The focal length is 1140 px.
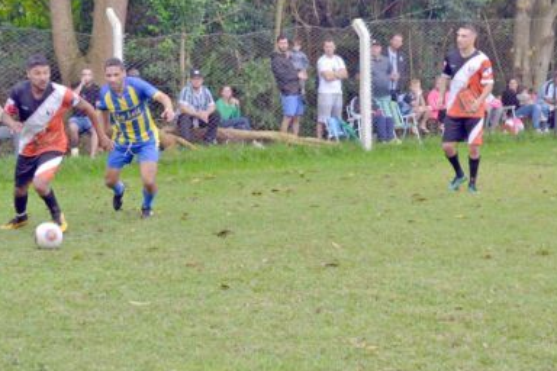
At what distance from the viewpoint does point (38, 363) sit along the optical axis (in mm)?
6132

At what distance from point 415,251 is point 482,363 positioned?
3316 mm

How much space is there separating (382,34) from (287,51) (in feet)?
9.30

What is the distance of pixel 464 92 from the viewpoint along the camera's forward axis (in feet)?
44.4

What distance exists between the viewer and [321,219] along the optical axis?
37.1 ft

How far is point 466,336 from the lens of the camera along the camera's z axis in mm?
6511

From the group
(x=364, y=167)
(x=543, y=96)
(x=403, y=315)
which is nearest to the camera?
(x=403, y=315)

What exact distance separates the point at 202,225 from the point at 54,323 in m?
4.14

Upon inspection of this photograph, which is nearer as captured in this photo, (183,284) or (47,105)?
(183,284)

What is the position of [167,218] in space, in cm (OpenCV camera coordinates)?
(-114, 34, 1164)

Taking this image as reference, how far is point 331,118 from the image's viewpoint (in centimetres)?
1886

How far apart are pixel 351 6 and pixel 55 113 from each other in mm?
14122

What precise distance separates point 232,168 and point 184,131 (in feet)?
5.27

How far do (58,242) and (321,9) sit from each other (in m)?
15.0

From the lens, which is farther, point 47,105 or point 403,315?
point 47,105

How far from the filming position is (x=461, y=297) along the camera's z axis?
7.53m

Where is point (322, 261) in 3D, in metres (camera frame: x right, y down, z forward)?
(0.35, 0.60, 8.97)

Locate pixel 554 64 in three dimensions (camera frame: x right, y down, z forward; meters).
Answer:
(5.44, -2.39, 22.58)

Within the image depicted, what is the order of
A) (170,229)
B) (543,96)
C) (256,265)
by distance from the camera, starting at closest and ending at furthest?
1. (256,265)
2. (170,229)
3. (543,96)

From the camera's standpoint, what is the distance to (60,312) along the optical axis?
7302 mm

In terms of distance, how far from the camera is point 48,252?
9.59 m

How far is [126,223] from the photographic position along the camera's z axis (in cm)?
1131

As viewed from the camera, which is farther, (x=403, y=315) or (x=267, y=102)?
(x=267, y=102)
